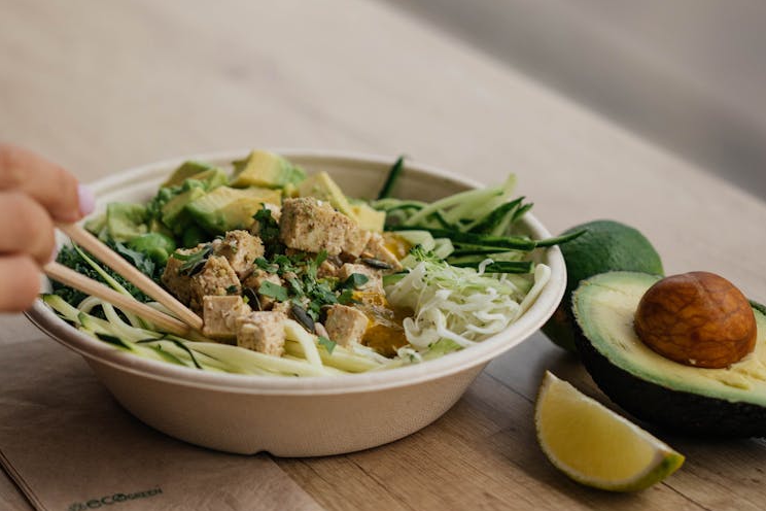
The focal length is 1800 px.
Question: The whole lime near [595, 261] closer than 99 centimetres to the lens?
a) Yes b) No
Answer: a) Yes

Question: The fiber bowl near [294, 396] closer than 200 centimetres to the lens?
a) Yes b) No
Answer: a) Yes

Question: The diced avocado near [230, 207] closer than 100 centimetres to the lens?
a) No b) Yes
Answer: b) Yes

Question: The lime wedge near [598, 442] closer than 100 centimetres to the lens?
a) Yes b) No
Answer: a) Yes

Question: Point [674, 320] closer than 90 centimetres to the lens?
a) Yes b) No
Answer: a) Yes

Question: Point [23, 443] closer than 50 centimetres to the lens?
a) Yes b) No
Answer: b) No

